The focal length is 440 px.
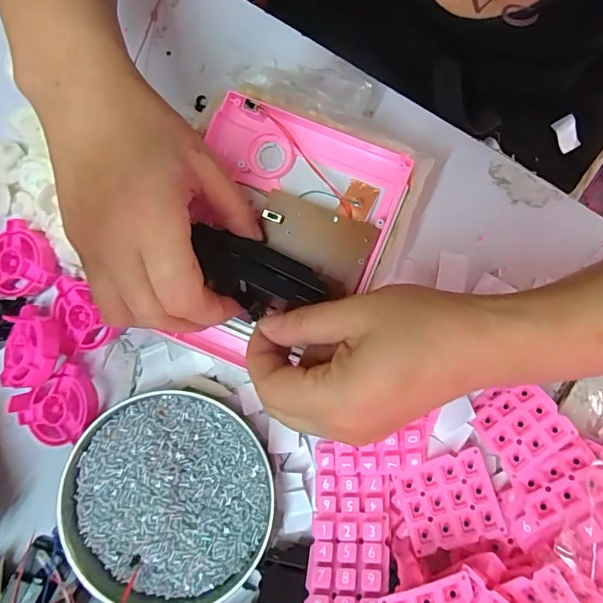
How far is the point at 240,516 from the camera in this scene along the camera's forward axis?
322 mm

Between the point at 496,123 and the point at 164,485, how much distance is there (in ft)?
1.198

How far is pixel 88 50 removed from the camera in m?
0.213

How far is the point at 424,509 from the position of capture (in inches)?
11.61

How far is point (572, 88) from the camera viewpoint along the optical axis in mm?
323

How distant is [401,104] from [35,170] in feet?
0.887

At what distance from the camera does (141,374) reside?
13.49 inches

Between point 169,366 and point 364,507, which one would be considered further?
point 169,366

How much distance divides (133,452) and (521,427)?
0.253 m

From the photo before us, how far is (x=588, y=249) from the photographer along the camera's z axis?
0.962ft

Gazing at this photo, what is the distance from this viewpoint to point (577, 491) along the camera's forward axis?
247 millimetres

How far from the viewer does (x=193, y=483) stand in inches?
13.03

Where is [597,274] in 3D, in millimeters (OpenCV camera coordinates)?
(150, -14, 205)

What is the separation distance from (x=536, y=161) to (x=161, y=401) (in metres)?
0.351

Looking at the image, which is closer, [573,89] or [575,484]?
[575,484]

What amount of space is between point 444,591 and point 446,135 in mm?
284

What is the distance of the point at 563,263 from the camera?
297 millimetres

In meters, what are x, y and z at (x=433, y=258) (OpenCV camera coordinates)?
(0.097, -0.032, 0.309)

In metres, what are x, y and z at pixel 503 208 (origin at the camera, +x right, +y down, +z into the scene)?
(0.148, -0.068, 0.301)

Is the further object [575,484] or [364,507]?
[364,507]

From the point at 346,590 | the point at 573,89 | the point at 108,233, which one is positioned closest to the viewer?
the point at 108,233

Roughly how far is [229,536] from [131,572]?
2.55 inches

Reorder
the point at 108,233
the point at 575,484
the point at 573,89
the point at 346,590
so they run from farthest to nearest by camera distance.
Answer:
the point at 573,89, the point at 346,590, the point at 575,484, the point at 108,233
